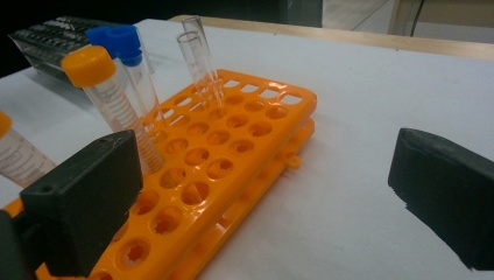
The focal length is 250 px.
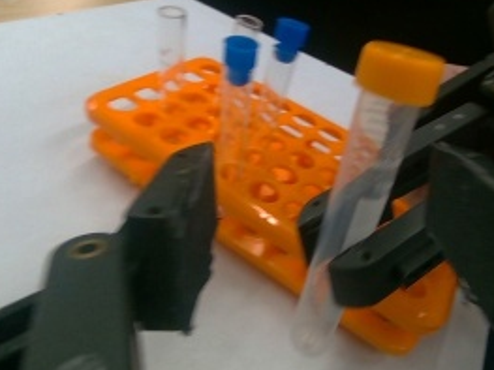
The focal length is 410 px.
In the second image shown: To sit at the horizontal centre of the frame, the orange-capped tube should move left.
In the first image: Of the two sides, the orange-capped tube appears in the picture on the left.
